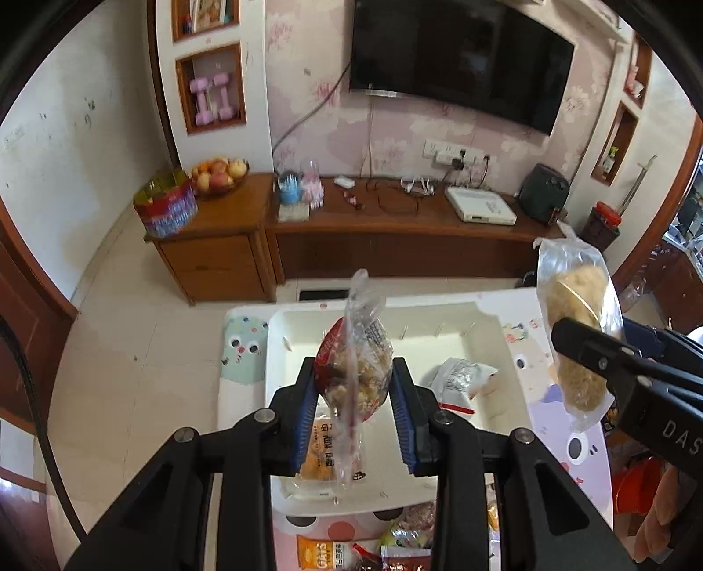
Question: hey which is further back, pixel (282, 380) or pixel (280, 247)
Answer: pixel (280, 247)

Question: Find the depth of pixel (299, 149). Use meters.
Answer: 1.13

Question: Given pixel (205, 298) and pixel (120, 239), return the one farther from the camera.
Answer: pixel (120, 239)

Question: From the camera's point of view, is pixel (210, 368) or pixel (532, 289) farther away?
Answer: pixel (210, 368)

